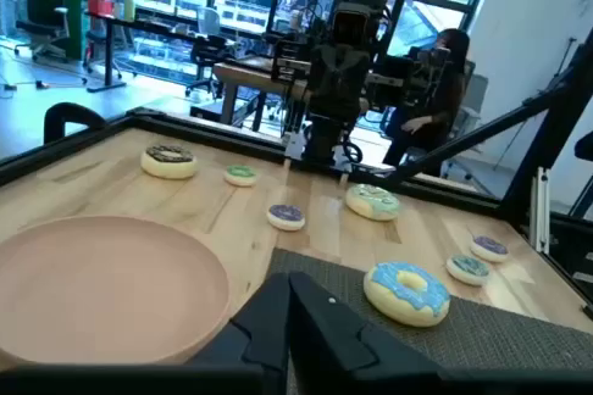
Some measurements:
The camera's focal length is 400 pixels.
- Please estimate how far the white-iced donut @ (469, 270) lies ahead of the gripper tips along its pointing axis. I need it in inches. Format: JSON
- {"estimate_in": 13.0}
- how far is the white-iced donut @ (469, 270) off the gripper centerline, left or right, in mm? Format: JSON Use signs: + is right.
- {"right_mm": 247}
